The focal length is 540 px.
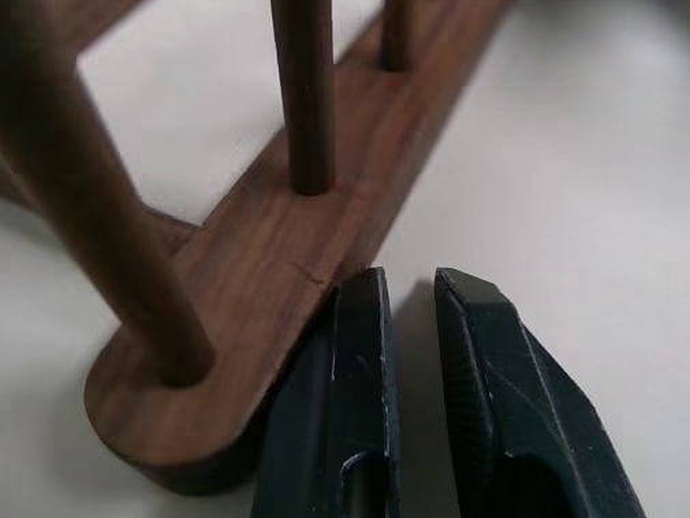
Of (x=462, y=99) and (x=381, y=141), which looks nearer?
(x=381, y=141)

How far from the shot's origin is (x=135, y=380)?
7.9 centimetres

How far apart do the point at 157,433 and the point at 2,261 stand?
6.3cm

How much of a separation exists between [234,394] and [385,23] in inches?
3.37

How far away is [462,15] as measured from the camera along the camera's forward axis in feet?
0.453

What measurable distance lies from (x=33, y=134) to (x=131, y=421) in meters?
0.043

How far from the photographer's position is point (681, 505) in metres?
0.085

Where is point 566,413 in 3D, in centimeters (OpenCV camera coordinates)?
(2.6, 1.8, 6.3)

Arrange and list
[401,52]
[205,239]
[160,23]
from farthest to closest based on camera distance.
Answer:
[160,23] → [401,52] → [205,239]

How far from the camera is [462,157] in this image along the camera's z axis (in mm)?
131

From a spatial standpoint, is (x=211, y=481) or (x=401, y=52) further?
(x=401, y=52)

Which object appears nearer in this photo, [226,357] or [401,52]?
[226,357]

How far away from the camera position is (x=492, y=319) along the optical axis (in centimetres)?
7.5

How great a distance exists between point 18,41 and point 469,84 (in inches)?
4.76

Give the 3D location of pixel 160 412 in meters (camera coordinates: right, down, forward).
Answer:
(-0.025, 0.021, 0.076)

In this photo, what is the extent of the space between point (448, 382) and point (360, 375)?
0.021 meters

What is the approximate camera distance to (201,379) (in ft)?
0.256

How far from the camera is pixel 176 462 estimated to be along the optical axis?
7.2 cm

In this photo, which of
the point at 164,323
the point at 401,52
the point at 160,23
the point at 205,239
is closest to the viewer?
the point at 164,323

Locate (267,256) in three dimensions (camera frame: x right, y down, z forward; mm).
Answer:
(-13, -1, 92)

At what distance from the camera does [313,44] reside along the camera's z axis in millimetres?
77

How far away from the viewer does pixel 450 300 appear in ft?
0.281

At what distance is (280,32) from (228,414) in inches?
2.14
